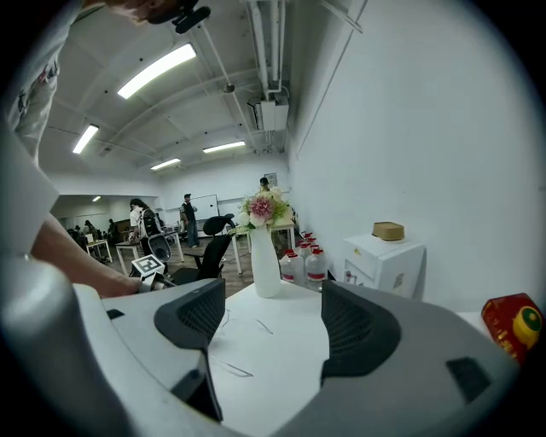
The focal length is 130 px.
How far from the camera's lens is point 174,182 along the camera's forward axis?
15.477ft

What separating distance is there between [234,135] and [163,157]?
2.873 metres

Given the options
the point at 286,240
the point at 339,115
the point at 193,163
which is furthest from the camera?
the point at 193,163

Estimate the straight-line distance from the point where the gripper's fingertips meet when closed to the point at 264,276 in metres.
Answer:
0.330

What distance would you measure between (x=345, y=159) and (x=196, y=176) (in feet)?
17.868

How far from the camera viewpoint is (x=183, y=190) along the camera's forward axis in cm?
477.3

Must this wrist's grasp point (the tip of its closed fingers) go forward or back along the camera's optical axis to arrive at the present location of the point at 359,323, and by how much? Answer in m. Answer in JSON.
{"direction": "back", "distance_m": 0.062}

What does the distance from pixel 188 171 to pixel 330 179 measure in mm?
5559

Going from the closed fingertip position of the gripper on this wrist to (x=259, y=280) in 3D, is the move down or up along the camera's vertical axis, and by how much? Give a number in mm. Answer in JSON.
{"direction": "down", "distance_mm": 163}

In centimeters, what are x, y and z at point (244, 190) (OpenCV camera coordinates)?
(-105.9, -101.4, 495.2)

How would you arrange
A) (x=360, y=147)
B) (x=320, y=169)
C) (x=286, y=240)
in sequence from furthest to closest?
(x=286, y=240) → (x=320, y=169) → (x=360, y=147)

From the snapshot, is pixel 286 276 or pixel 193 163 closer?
pixel 286 276

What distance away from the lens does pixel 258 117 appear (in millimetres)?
2417

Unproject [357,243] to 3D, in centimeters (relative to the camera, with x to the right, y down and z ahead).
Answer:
(41.0, 13.0, 54.5)

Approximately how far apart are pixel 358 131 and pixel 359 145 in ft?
0.341

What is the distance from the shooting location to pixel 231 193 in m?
4.935

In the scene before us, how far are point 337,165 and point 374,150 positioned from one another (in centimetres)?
55.0

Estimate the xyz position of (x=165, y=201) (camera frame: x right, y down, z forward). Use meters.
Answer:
(-4.633, -0.645, 4.732)

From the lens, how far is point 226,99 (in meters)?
2.262

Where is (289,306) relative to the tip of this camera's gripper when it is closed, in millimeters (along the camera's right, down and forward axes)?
(63, 226, 242)

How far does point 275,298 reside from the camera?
396mm

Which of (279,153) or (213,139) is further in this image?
(279,153)

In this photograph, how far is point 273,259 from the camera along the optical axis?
412 millimetres

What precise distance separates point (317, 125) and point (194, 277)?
2.312 meters

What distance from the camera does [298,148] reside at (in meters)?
2.749

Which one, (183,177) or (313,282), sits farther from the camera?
(183,177)

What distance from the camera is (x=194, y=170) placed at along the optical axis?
4.761m
